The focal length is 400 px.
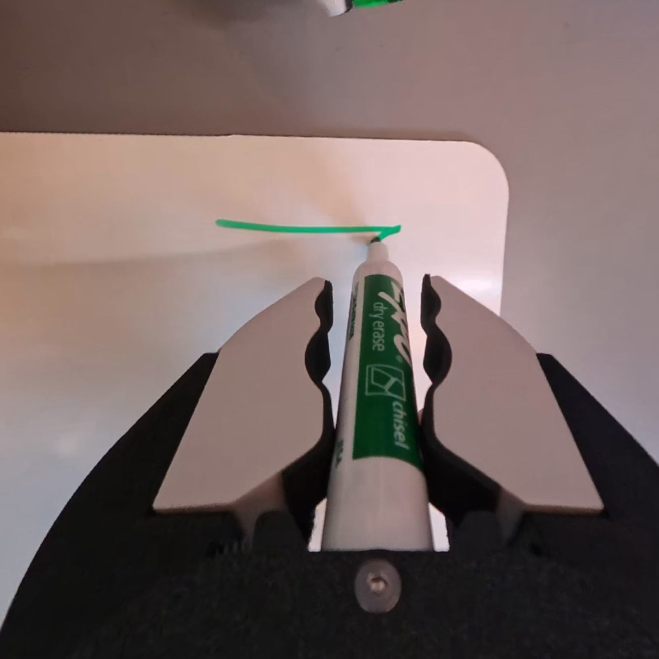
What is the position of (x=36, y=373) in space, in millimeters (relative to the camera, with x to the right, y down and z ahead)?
(-103, 15, 158)

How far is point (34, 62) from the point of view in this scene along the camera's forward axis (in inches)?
5.11

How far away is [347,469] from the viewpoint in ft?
0.23

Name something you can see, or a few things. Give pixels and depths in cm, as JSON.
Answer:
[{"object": "whiteboard", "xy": [110, 321], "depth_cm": 15.5}, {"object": "green-and-white marker", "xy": [378, 392], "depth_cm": 8.1}]

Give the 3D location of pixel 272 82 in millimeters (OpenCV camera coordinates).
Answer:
(-18, -86, 137)

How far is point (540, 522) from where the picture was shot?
0.06 meters

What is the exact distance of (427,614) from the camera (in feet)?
0.16

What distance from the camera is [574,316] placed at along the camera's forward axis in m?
0.18

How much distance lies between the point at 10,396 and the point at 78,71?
11.4 cm

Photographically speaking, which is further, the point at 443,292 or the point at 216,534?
the point at 443,292

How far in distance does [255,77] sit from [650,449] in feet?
0.89

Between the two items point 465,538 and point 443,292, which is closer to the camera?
point 465,538

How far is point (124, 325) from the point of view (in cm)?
15.6

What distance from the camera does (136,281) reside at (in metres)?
0.15

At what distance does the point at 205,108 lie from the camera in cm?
13.7

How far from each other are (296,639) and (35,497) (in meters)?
0.17

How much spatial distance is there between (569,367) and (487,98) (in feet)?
0.43
